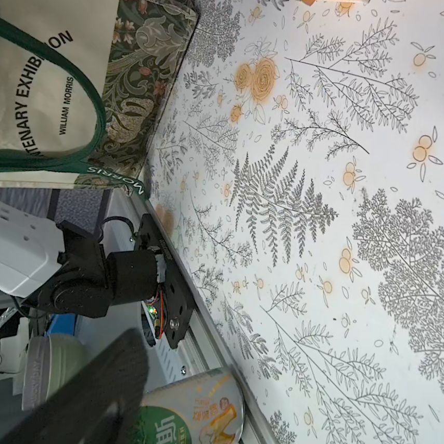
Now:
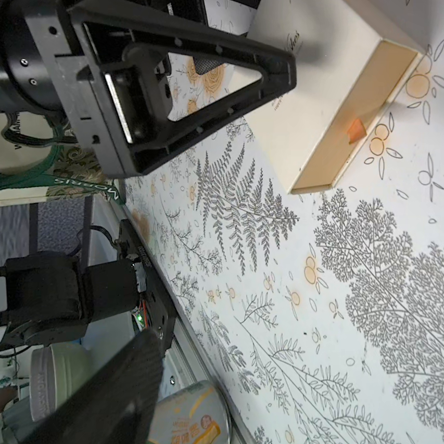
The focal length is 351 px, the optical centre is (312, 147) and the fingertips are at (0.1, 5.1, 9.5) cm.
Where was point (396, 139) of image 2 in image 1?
[438, 149]
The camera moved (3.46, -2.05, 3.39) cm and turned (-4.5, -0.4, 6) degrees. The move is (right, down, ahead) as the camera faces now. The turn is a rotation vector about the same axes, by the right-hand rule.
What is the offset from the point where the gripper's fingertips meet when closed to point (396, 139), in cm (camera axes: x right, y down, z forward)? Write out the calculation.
Match in image 1: (438, 149)
Lens distortion: small
Without the rotation = (438, 149) rotated by (4.5, 0.4, -6) degrees = (439, 108)
Shift in x = 439 - 396 = 43 px
Pixels from centre = 439 - 312 = 127 px
Depth = (focal length × move right - pixels from centre × move ahead) / shift = (351 × 3.46 - 127 × 3.39) / 43 = (1214.46 - 430.53) / 43 = 783.93 / 43 = 18.2 cm
Right of the camera = (x - centre x) × depth / focal length = (396 - 312) × 18.2 / 351 = 4.4 cm
Down from the camera = (y - centre y) × depth / focal length = (139 - 147) × 18.2 / 351 = -0.4 cm
From the fingertips = (right, down, depth) - fingertips = (4.4, -0.4, 18.2) - (0.1, 5.1, 9.5) = (4.3, -5.5, 8.7) cm
Would the fingertips close on that exact spot? no
